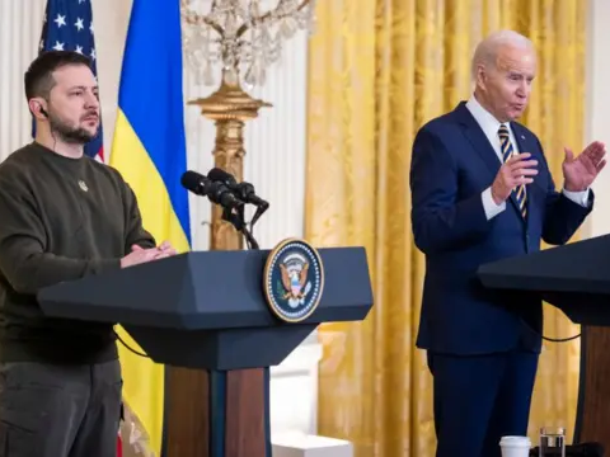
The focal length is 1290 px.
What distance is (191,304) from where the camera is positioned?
2.69m

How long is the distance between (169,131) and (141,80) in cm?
23

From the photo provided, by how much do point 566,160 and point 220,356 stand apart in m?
1.50

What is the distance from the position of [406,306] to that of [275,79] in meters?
1.32

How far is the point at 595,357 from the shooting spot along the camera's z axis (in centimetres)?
372

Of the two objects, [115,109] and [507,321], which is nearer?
[507,321]

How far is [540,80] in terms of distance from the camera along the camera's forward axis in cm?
712

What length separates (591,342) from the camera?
373 cm

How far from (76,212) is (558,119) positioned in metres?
4.42

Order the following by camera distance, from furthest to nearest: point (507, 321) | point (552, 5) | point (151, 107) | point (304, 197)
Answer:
1. point (552, 5)
2. point (304, 197)
3. point (151, 107)
4. point (507, 321)

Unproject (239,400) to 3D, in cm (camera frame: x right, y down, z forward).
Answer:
(-15, 38, 289)

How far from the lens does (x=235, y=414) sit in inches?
114

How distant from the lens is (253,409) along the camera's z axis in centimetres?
292

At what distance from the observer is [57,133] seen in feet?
10.8

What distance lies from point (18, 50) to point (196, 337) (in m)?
2.40

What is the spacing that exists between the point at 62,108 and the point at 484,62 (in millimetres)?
1319

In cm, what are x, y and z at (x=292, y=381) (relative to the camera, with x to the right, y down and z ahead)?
(-5, 69, 583)

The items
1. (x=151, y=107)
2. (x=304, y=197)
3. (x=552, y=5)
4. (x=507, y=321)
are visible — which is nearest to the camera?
(x=507, y=321)

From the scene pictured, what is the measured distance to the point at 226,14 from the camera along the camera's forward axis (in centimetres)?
498

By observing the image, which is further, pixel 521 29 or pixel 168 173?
pixel 521 29

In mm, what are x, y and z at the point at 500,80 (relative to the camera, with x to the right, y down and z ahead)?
(581, -441, 3844)

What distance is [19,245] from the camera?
3.09 m

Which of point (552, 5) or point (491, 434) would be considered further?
point (552, 5)
